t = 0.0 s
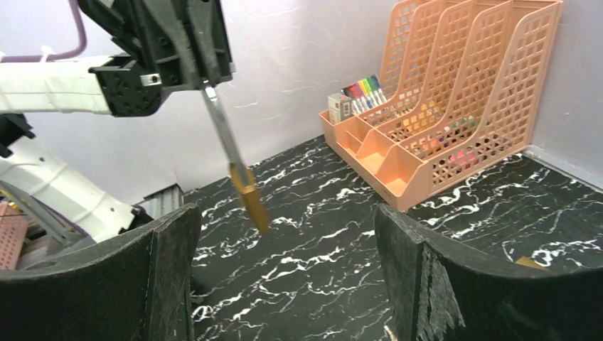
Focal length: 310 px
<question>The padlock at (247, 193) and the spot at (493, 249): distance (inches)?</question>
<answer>About 16.9 in.</answer>
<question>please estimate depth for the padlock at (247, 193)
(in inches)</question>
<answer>Approximately 9.1 in.</answer>
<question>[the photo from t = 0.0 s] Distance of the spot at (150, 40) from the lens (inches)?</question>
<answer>9.5 in or so.</answer>
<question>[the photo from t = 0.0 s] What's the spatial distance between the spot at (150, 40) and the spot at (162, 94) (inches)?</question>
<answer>Roughly 4.5 in.</answer>
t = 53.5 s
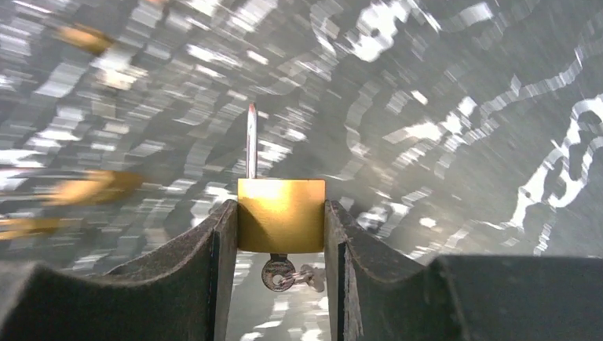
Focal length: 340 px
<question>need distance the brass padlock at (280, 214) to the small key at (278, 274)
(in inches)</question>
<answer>1.0 in</answer>
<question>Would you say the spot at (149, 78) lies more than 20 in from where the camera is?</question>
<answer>Nope</answer>
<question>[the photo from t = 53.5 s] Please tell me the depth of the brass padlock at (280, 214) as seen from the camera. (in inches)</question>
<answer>The depth is 5.5 in.</answer>
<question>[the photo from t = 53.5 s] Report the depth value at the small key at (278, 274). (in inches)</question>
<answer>The small key at (278, 274) sits about 5.7 in away.</answer>
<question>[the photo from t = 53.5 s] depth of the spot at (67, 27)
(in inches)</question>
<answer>Roughly 14.1 in.</answer>
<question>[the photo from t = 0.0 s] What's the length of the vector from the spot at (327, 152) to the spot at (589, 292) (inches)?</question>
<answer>30.0 in</answer>
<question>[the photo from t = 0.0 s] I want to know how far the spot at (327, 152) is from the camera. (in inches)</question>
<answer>I'd estimate 31.5 in.</answer>
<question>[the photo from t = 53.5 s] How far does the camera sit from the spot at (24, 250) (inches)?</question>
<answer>Roughly 13.5 in from the viewpoint.</answer>
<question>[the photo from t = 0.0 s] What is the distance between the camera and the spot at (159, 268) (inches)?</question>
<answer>4.2 in or so.</answer>
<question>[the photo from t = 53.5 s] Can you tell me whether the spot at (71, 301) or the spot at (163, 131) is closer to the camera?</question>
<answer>the spot at (71, 301)</answer>
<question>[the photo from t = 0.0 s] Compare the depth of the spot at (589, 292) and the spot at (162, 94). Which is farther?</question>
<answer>The spot at (162, 94) is farther.</answer>
